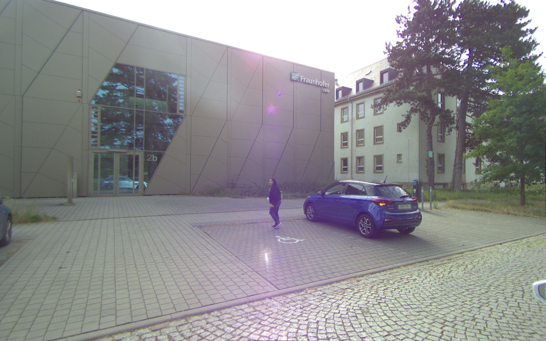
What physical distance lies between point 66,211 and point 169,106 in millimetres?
31798

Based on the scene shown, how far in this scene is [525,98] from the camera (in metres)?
14.2

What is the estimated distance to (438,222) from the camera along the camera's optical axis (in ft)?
31.6

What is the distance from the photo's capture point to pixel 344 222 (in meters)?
9.00

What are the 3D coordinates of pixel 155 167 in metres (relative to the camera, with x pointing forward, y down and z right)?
(16.99, -0.32, -7.25)

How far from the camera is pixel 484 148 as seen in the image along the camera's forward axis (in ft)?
50.1

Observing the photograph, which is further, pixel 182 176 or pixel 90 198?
pixel 182 176

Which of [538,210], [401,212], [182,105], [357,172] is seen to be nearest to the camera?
[401,212]

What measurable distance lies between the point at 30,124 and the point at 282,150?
48.9 feet

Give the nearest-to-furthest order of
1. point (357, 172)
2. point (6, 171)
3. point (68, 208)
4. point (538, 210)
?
point (68, 208), point (538, 210), point (6, 171), point (357, 172)

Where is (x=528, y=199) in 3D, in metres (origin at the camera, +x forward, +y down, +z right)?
(14.79, 1.37, 13.40)

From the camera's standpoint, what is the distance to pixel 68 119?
14849 mm

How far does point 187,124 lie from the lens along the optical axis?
58.9 feet

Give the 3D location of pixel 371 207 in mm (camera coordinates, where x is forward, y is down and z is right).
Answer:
(7326, 877, 2522)

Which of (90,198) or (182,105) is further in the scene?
(182,105)

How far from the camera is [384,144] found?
33.7 meters

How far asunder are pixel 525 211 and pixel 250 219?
12.2m

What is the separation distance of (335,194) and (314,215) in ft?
4.40

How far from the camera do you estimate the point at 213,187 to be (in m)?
18.6

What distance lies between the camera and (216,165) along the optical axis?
1895 cm

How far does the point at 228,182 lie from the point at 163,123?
25.0m

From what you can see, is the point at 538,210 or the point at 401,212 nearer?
the point at 401,212

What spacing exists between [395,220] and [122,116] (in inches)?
1529
